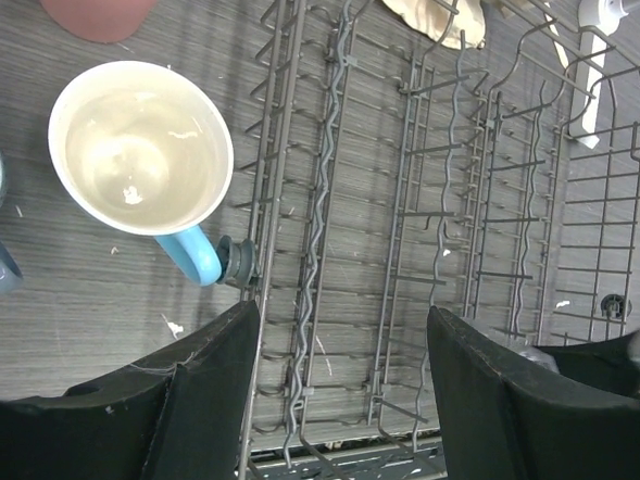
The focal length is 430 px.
With y measured downward from the top of the image, whose center has the lower y number, the pink mug at (95,21) or the glossy blue mug at (167,178)?
Answer:
the pink mug
In the camera's view, which way, right or left, should the glossy blue mug at (167,178) be pushed to move it away from the gripper?
Answer:
left
Scanning the photo from top to bottom, do you reach the glossy blue mug at (167,178) after the pink mug at (95,21)?
Answer:
yes
